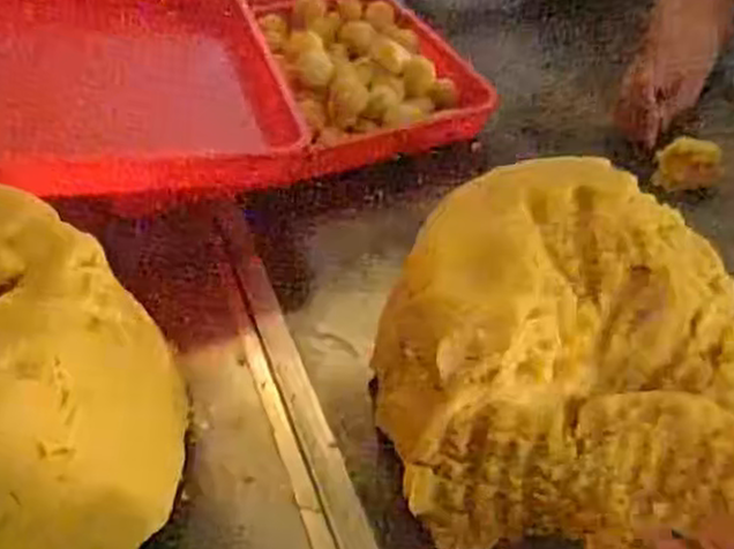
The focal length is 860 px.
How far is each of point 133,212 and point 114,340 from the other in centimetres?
26.7

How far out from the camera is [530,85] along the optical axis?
1.213 metres

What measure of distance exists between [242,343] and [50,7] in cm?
49.2

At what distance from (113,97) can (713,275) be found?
2.061ft

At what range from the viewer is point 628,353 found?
0.580m

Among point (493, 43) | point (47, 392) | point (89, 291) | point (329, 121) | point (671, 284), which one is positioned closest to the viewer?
point (47, 392)

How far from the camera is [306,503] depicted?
55.0cm

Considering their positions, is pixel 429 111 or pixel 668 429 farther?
pixel 429 111

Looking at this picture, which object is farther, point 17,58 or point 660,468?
point 17,58

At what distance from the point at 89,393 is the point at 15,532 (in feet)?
0.259

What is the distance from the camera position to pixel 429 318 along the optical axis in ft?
1.742

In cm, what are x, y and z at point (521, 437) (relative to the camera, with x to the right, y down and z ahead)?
(9.5, 10.1, 52.9)

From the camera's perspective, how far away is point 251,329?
66.0 centimetres

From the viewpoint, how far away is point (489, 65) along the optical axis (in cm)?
123.9

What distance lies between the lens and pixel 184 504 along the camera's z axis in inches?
21.70

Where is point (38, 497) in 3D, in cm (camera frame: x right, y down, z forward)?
(-17.0, 11.6, 44.6)

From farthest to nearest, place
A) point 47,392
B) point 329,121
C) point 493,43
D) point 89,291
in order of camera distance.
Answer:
1. point 493,43
2. point 329,121
3. point 89,291
4. point 47,392

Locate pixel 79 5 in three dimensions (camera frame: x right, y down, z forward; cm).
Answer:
(-31.1, -29.1, 91.7)

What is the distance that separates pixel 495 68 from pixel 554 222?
70.0 cm

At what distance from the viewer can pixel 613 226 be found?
58.0cm

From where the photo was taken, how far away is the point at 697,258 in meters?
0.601

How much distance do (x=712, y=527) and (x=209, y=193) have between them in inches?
19.23

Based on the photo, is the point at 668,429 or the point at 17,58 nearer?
the point at 668,429
